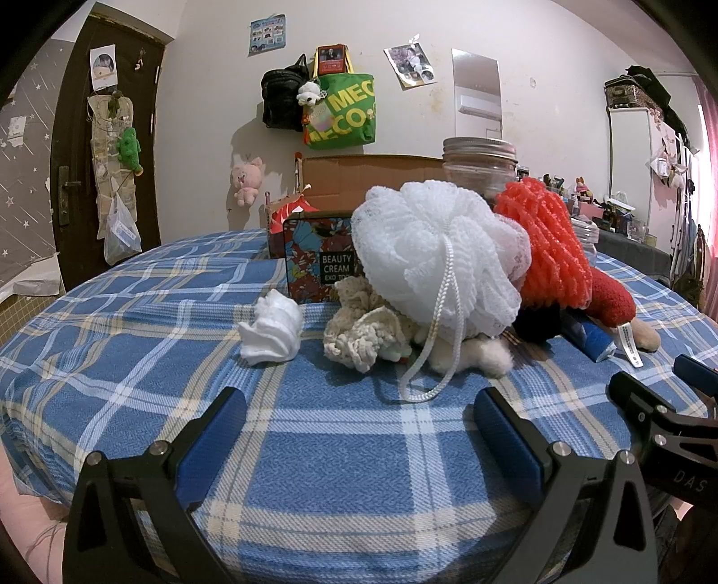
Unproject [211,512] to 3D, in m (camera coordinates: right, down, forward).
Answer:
(-0.049, 0.066, 0.062)

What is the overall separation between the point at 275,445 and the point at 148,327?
0.490 ft

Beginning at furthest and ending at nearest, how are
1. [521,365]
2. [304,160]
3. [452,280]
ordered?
[304,160] > [521,365] > [452,280]

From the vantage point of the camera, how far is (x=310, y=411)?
109 mm

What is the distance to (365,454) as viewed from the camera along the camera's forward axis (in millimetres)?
90

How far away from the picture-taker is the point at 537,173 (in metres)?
1.246

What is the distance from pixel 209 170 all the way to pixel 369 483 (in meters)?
1.650

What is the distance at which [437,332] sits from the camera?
0.117 meters

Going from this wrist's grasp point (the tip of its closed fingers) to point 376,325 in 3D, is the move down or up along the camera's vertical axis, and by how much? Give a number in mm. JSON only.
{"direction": "up", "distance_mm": 29}

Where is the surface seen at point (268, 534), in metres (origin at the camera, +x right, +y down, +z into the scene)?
(-0.027, 0.067, 0.060)

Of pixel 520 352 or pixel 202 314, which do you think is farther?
pixel 202 314

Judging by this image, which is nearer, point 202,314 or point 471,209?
point 471,209

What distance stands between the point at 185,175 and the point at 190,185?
0.075 m

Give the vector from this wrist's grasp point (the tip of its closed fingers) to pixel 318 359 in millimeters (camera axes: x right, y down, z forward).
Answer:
(-21, -10, 11)

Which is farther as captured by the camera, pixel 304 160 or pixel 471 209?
pixel 304 160

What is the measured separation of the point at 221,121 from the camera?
43.22 inches

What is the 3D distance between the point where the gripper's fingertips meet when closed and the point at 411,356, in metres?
0.032

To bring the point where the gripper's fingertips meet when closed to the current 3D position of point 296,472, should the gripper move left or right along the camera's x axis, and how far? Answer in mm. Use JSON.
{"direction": "left", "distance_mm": 22}

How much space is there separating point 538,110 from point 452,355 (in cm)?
186.9

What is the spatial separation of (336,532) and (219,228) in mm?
1630

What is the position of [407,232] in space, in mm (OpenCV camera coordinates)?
(20, -33, 112)

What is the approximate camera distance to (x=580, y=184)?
1201 mm

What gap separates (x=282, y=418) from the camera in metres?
0.105

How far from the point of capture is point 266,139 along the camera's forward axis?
117.3 cm

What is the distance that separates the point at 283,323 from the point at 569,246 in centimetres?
15.7

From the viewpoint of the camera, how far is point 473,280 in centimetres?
10.5

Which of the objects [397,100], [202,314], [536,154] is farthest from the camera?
[536,154]
